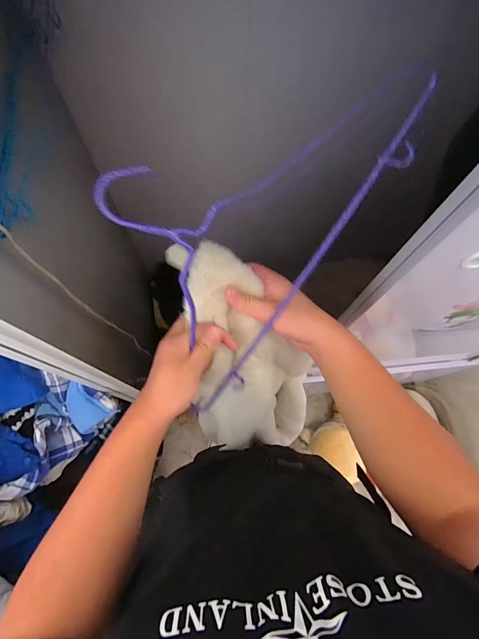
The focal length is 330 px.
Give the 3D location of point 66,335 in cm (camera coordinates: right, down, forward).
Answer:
(-30.6, 2.8, 58.9)

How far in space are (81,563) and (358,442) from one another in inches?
12.73

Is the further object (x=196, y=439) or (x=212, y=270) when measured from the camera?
(x=196, y=439)

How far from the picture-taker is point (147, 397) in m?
0.397

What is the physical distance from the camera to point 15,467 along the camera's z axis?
699mm

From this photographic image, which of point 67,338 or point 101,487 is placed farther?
point 67,338

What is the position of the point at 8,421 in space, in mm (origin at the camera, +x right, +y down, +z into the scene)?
(-478, 211, 687)

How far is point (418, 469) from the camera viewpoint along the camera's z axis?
0.357 metres

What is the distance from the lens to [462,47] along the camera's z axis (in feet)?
1.730

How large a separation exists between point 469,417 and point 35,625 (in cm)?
142.3

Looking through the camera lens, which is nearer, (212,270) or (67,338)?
(212,270)

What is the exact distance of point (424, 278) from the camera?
1480mm

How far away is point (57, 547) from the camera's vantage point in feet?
1.082

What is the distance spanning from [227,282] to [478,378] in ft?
3.900

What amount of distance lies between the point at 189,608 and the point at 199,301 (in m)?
0.282

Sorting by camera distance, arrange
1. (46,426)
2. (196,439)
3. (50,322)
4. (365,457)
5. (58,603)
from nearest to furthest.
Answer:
(58,603) < (365,457) < (50,322) < (46,426) < (196,439)

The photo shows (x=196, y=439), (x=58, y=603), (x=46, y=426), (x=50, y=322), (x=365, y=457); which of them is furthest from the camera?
(x=196, y=439)

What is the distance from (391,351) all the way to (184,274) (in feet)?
4.090

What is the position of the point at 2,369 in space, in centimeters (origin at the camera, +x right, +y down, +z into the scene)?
(-46.5, 9.7, 65.1)

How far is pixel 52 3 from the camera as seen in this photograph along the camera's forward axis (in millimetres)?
473

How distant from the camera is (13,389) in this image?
677 mm

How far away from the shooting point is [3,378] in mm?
659

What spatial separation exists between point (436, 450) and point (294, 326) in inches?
7.87
